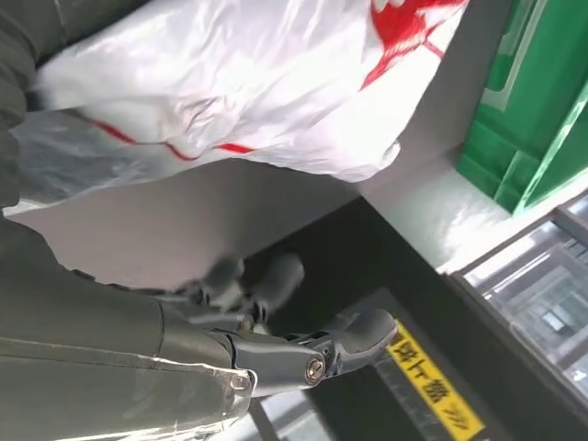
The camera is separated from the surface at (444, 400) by 0.246 metres.
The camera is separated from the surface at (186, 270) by 0.288 metres.
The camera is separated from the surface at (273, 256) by 0.319 metres.
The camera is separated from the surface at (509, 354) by 0.263 metres.
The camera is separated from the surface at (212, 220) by 0.268 metres.
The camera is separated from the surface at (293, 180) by 0.287 metres.
